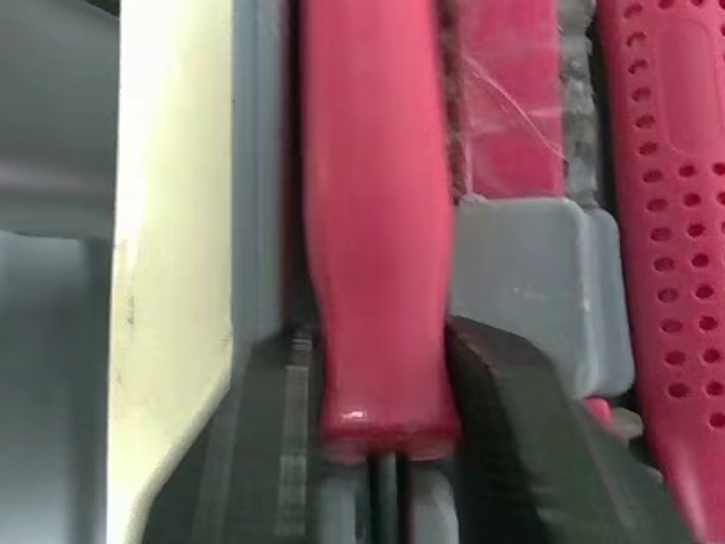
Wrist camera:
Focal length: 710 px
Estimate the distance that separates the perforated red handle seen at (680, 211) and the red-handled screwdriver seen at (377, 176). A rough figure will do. 5 centimetres
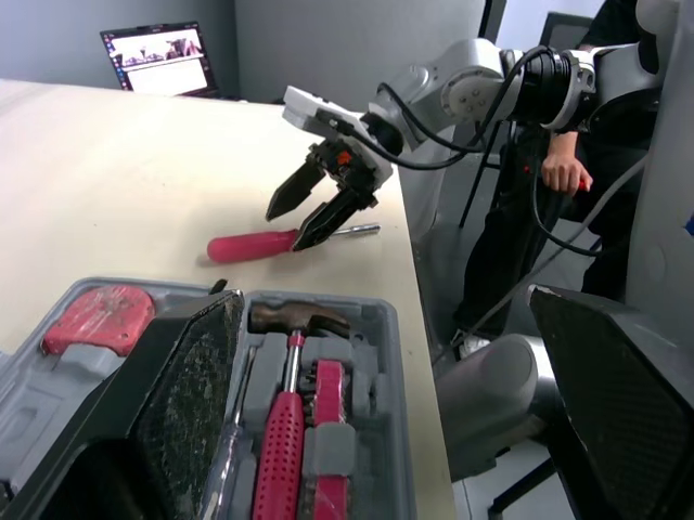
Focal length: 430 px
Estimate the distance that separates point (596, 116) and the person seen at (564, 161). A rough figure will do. 70 centimetres
